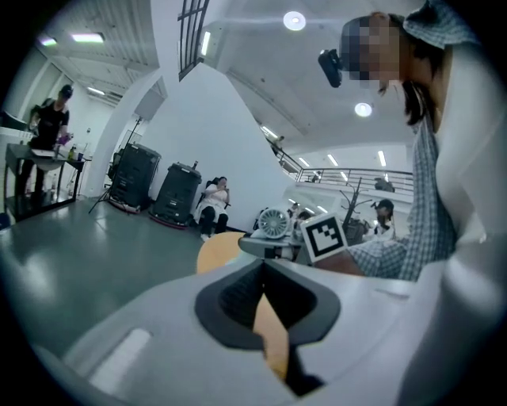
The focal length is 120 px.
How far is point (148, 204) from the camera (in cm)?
165.9
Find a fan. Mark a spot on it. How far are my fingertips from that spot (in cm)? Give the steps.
Where the fingertips would meet: pixel (264, 256), depth ≈ 11.0 cm
Fan: pixel (273, 220), depth ≈ 21.1 cm
Forward = object depth - fingertip depth = 21.1 - 11.0 = 10.1 cm
Right of the fingertips ≈ 2.3 cm
Down from the fingertips ≈ -1.8 cm
Distance = sqrt(forward^2 + right^2 + down^2) = sqrt(10.1^2 + 2.3^2 + (-1.8)^2) = 10.5 cm
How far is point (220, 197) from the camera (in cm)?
213.6
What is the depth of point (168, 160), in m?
1.784
